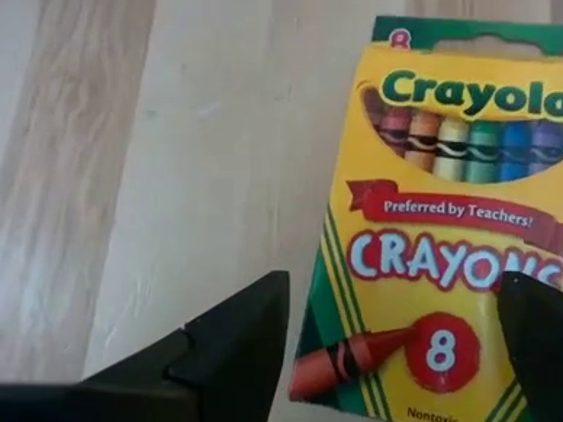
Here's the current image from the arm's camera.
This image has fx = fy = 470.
Input: Where's the yellow crayon box at column 481, row 208 relative to you, gripper frame, all three ways, in centimeters? Use signs: + is right and down and forward.
Output: [2.1, -1.6, 1.2]
